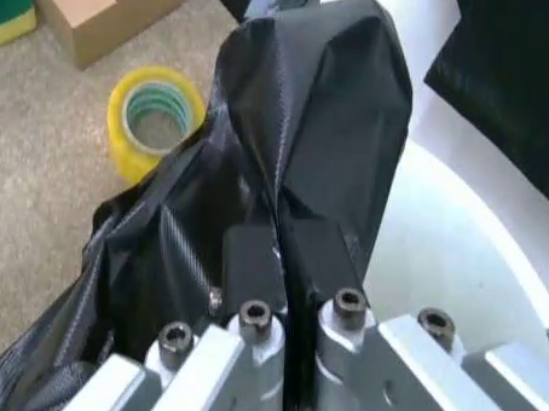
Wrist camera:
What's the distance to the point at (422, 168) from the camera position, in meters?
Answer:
0.269 m
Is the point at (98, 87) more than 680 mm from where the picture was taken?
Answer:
No
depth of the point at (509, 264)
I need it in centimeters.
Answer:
24.9 cm
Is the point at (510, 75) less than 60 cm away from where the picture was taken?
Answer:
Yes
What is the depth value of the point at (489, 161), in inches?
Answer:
18.1 in
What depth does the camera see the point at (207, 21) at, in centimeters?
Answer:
61.9 cm
